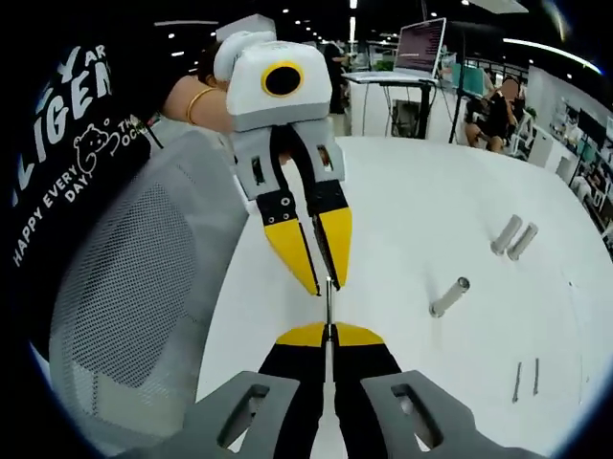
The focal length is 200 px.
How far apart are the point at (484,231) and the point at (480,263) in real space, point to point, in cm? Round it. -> 7
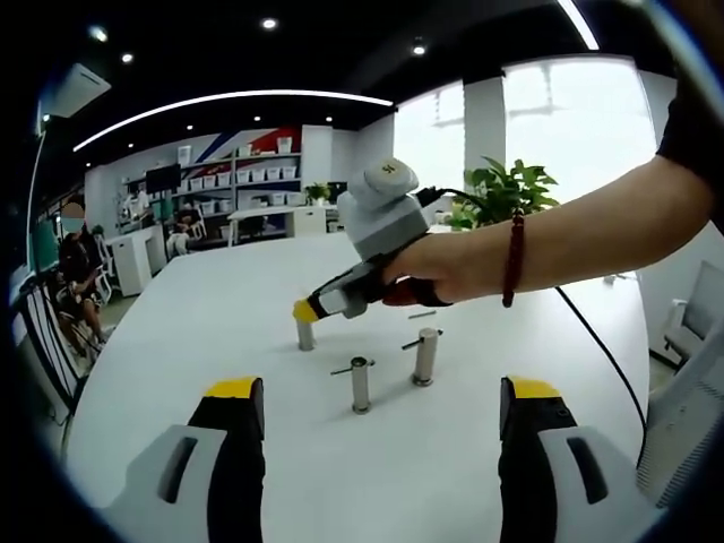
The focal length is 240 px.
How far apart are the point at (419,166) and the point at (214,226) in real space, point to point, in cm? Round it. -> 430
